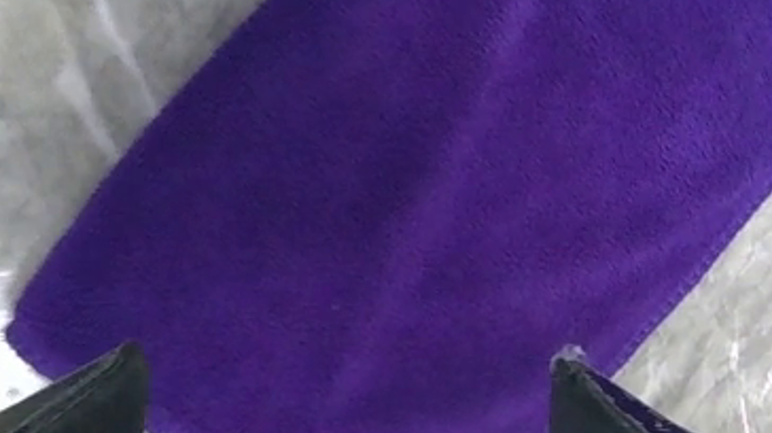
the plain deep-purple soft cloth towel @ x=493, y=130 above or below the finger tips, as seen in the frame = Above.
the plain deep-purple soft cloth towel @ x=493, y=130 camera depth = 21.4 cm.
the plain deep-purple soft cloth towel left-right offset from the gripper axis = 3.4 cm to the right.
